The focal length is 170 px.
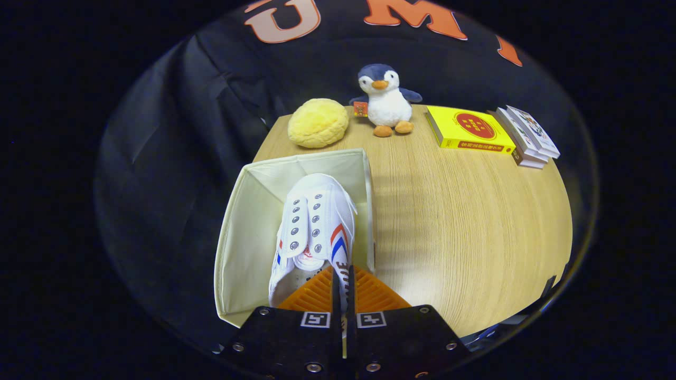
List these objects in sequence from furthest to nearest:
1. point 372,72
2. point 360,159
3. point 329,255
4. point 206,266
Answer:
point 206,266 > point 372,72 > point 360,159 > point 329,255

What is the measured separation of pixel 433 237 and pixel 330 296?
0.27 meters

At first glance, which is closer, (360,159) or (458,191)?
(360,159)

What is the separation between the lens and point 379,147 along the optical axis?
1.381ft

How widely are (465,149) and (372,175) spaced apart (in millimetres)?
277

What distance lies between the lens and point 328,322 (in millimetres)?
60

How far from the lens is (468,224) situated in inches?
11.08

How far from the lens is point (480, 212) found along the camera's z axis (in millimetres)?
283

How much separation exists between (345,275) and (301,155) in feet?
0.60

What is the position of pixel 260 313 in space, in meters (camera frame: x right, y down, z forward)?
(-0.042, 0.068, 0.061)

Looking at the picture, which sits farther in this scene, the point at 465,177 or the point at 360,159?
the point at 465,177

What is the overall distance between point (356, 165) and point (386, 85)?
0.27 meters

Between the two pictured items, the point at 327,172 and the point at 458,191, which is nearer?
the point at 327,172

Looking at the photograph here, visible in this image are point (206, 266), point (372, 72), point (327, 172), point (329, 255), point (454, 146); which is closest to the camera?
point (329, 255)

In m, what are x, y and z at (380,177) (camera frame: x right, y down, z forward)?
(0.083, -0.051, 0.378)

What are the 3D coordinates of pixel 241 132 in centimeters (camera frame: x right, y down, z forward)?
(-51.5, -37.4, 70.6)

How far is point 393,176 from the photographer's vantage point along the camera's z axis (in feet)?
1.22

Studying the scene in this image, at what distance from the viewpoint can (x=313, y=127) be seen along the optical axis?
382 millimetres

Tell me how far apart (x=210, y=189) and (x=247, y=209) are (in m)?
0.60

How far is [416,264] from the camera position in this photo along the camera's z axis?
272 mm

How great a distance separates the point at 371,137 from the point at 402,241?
317mm

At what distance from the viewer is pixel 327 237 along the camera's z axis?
0.15 metres

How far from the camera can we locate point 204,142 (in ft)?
1.91
